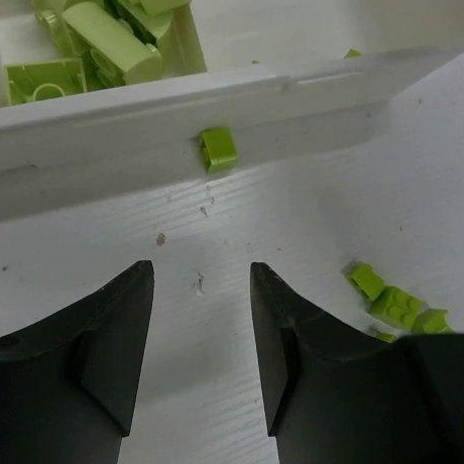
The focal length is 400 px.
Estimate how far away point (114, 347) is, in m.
0.10
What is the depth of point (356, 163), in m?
0.21
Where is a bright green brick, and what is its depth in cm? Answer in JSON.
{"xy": [395, 307], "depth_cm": 18.4}
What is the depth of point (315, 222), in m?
0.20
